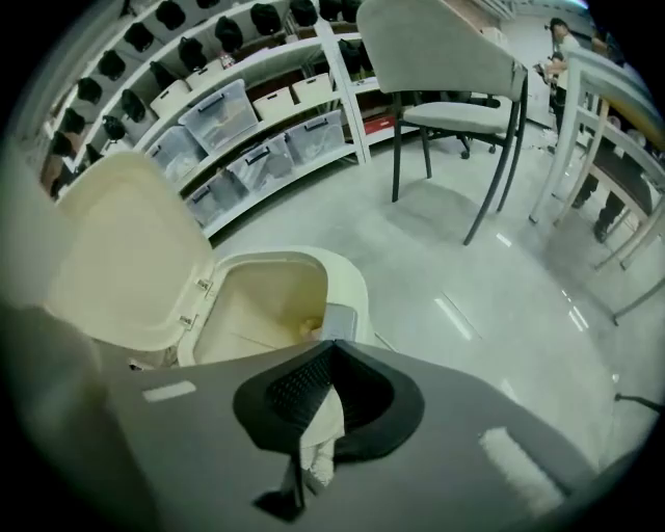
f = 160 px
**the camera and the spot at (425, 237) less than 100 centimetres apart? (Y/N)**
Y

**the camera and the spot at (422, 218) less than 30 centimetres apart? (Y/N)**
N

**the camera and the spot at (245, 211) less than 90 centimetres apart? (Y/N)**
N

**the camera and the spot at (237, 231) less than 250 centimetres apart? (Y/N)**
Y

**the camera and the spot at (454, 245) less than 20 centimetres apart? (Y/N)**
N

